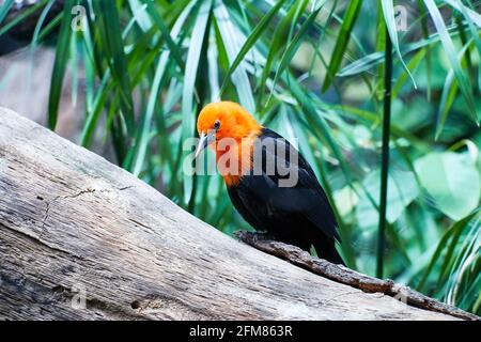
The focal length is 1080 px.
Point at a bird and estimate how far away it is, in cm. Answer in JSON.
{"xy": [265, 184], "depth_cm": 116.8}
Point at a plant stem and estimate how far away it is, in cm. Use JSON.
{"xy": [385, 156], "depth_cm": 127.0}
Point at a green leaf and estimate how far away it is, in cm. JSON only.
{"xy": [295, 45], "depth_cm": 115.5}
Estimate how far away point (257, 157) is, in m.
1.183
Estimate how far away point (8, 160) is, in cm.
107.4
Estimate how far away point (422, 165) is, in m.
1.609
